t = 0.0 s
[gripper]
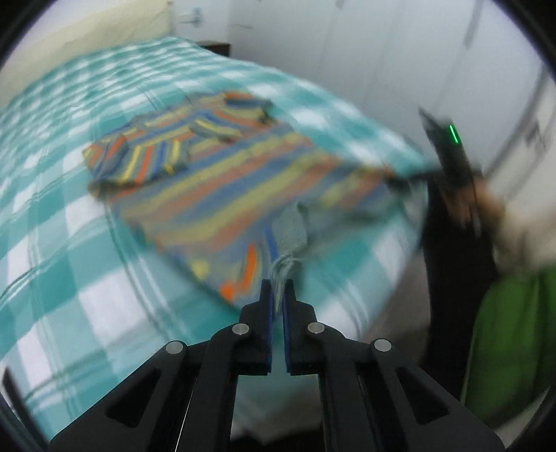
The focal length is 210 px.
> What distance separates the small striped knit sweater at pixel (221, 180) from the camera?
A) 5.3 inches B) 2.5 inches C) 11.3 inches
C
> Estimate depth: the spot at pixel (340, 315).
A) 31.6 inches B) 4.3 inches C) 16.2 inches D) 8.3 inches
D
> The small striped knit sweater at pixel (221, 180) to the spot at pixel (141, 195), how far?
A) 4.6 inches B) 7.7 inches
A
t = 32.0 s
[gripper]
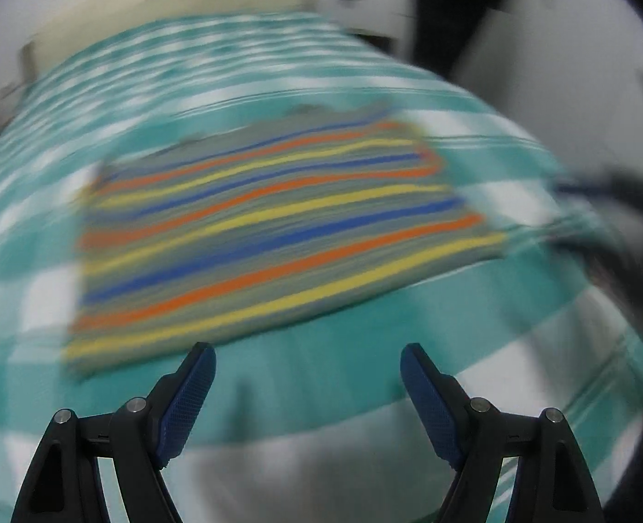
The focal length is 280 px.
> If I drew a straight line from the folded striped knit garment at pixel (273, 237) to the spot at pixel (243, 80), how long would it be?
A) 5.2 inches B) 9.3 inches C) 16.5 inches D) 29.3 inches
C
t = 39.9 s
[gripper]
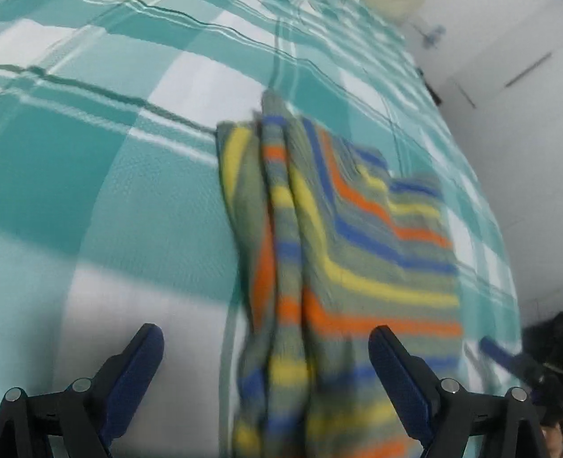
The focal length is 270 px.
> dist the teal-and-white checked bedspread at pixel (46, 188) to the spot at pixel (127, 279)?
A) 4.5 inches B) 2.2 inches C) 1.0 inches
B
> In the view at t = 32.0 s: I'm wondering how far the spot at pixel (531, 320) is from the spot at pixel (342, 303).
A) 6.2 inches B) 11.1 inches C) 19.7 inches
A
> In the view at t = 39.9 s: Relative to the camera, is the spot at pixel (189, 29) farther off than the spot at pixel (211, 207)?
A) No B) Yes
B
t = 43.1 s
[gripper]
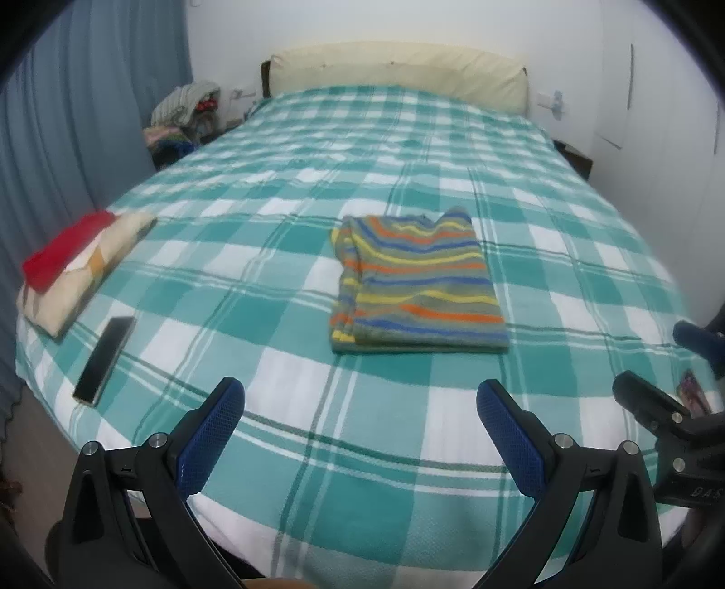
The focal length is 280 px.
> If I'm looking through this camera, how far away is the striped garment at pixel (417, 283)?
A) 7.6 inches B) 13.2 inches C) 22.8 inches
B
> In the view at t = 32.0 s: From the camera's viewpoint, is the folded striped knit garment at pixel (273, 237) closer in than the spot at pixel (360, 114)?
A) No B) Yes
B
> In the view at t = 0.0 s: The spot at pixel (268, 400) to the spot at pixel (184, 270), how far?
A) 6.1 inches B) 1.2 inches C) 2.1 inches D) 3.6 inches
A
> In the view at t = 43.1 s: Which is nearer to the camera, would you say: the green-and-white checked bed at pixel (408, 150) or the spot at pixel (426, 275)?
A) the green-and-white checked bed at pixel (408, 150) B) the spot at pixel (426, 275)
B
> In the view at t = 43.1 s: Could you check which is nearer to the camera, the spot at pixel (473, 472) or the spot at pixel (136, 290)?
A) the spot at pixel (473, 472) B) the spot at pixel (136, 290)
A
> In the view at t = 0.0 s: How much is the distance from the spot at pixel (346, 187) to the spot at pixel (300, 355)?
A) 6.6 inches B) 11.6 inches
B
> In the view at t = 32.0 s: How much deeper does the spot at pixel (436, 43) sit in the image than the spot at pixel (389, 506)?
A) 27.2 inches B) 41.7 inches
B
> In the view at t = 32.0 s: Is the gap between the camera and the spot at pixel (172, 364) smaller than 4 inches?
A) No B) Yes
A
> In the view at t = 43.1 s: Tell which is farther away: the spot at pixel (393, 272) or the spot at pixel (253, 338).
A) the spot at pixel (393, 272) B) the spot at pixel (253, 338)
A
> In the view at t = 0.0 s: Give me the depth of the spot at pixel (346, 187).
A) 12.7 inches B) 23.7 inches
A
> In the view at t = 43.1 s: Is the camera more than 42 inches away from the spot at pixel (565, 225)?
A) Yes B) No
B
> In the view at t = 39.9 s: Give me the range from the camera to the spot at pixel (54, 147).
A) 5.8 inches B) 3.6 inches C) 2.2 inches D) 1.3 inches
B
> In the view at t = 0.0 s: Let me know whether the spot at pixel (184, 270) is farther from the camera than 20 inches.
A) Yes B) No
B
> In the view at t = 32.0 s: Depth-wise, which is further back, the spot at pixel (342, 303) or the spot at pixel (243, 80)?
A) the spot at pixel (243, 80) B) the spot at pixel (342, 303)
A
